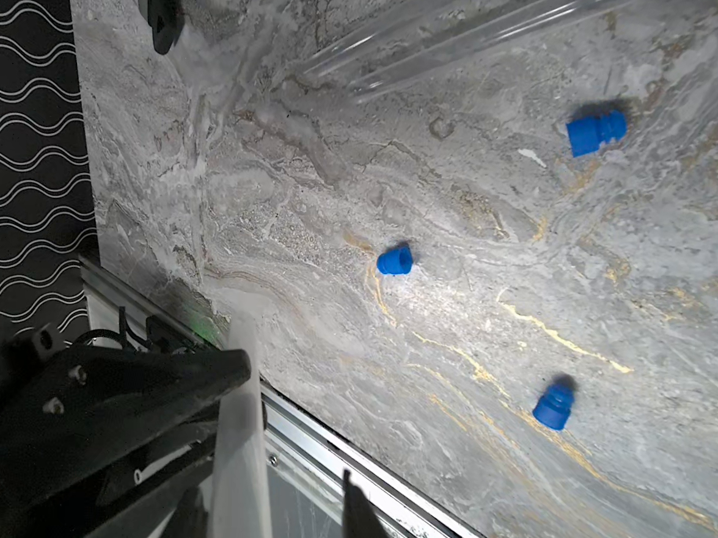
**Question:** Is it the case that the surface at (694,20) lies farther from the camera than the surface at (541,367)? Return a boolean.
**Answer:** False

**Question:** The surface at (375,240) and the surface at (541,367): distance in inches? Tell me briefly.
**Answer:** roughly 4.8 in

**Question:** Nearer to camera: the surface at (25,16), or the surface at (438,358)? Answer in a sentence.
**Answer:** The surface at (438,358) is nearer.

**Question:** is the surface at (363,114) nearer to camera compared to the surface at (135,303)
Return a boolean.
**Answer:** True

